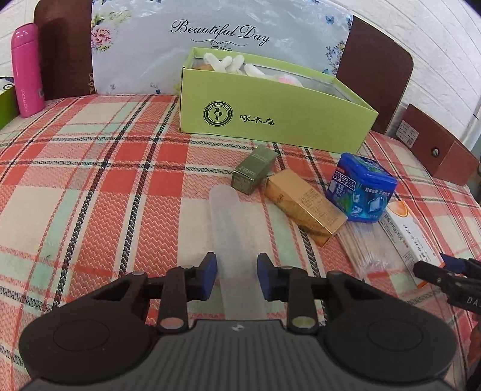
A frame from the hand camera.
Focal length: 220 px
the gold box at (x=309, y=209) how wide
around 1.4in
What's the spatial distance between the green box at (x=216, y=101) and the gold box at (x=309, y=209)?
around 6.4in
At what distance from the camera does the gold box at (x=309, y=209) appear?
around 7.6in
